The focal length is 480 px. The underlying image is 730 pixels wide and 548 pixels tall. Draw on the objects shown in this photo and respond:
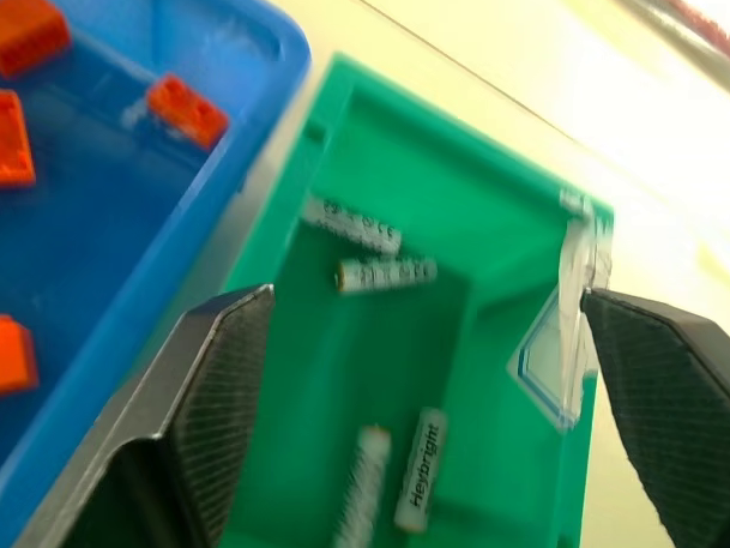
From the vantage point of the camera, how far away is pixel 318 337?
0.646 feet

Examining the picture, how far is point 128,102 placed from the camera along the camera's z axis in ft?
0.63

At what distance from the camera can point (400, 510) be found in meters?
0.18

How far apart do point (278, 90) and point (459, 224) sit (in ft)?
0.29

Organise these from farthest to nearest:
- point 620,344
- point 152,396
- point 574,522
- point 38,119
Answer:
point 38,119
point 574,522
point 620,344
point 152,396

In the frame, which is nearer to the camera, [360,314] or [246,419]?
[246,419]

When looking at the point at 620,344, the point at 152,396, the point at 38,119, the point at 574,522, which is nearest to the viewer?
the point at 152,396

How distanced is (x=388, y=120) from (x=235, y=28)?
2.72 inches

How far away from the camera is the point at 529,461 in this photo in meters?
0.15

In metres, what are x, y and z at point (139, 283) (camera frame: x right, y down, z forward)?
(-0.055, 0.002, 0.115)

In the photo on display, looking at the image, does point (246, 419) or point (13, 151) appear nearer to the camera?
point (246, 419)

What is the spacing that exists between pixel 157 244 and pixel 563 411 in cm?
12.6

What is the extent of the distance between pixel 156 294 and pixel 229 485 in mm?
62

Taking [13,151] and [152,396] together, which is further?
[13,151]

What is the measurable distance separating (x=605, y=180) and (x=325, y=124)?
234mm

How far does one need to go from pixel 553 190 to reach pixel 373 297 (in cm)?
8.7

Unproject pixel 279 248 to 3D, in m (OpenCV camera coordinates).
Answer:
(-0.023, -0.007, 0.125)

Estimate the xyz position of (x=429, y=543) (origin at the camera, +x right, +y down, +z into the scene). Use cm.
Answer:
(2.4, 10.1, 17.6)

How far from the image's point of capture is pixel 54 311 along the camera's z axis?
154 mm

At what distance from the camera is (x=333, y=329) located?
0.659 feet

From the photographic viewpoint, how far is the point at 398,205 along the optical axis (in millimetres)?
197

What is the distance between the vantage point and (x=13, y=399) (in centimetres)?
13.8

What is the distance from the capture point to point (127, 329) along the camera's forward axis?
111 millimetres
